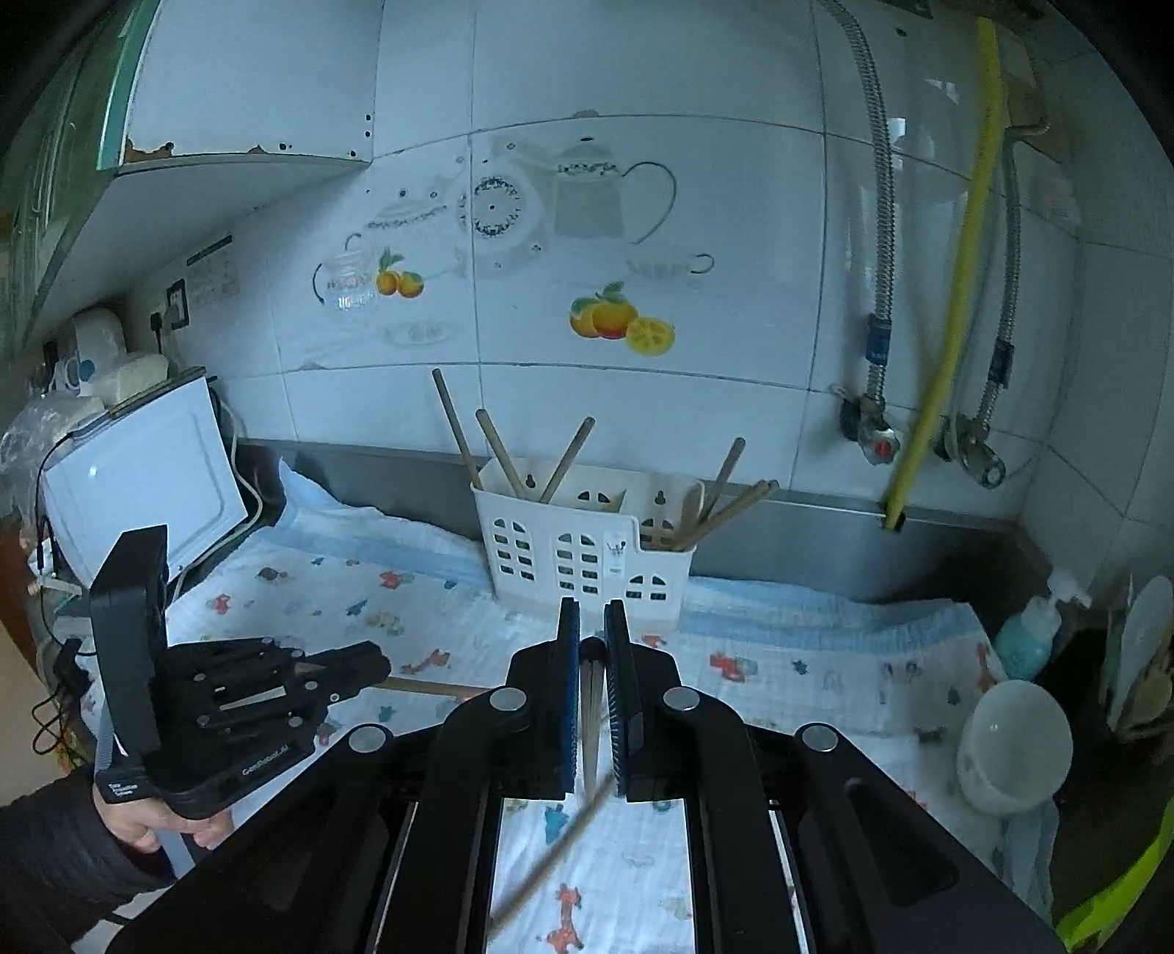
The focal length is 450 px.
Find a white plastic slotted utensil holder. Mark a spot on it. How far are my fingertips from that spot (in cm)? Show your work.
Where the fingertips would meet: pixel (588, 623), depth: about 12.9 cm
White plastic slotted utensil holder: pixel (580, 544), depth: about 37.5 cm
Forward = object depth - fingertip depth = 37.5 - 12.9 = 24.6 cm
Right of the fingertips: about -0.4 cm
Down from the fingertips: about 0.2 cm
Distance = sqrt(forward^2 + right^2 + down^2) = sqrt(24.6^2 + (-0.4)^2 + 0.2^2) = 24.6 cm
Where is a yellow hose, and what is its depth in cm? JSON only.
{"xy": [935, 409], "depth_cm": 32.7}
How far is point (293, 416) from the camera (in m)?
0.56
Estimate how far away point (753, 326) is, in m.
0.37
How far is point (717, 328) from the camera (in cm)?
37.8
